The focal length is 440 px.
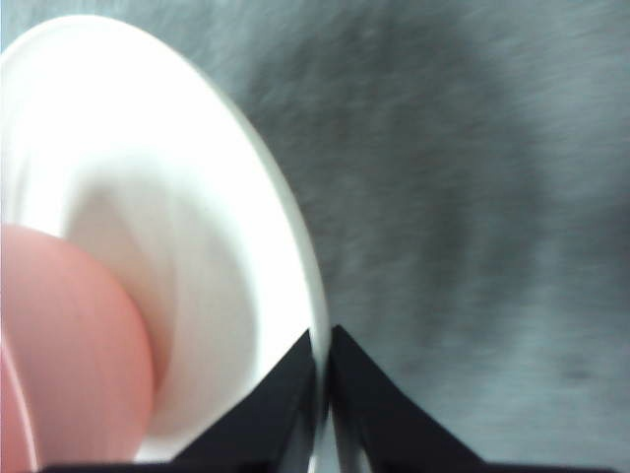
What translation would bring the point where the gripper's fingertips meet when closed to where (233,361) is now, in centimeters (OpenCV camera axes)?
(-3.0, 1.2, 2.3)

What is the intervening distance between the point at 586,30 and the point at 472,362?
0.126m

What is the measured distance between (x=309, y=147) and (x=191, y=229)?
0.303 feet

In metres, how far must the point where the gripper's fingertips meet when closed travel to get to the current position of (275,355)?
0.021

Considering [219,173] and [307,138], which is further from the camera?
[307,138]

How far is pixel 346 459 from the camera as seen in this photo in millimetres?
97

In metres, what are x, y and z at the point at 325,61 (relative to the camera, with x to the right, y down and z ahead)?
(0.001, -0.088, 0.226)

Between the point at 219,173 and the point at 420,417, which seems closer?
the point at 420,417

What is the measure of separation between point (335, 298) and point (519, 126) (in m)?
0.107

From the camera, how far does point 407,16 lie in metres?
0.201

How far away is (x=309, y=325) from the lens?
0.104m

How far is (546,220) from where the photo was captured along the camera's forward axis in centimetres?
15.8

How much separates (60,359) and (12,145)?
10.8 centimetres

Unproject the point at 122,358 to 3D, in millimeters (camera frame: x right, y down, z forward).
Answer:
(-69, 42, 154)

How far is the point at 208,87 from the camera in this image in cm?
13.5

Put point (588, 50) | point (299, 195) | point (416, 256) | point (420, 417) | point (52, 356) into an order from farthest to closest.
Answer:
point (299, 195)
point (416, 256)
point (588, 50)
point (52, 356)
point (420, 417)

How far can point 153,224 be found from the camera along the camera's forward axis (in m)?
0.165

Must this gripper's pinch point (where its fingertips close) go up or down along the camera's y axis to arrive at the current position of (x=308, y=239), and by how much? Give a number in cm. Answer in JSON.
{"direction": "up", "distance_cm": 2.8}

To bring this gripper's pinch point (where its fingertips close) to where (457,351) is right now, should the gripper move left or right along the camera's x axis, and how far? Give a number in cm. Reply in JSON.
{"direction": "right", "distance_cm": 5.1}

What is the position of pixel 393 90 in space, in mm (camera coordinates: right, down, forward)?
(32, -66, 201)

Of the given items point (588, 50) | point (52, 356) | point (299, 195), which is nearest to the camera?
point (52, 356)

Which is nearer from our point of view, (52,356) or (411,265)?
(52,356)

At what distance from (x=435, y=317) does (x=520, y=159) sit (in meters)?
0.069

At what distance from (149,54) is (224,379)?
10.9 cm

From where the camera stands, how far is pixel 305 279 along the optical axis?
0.105 meters

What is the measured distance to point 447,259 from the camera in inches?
7.05

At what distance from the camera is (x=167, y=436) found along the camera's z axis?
6.38 inches
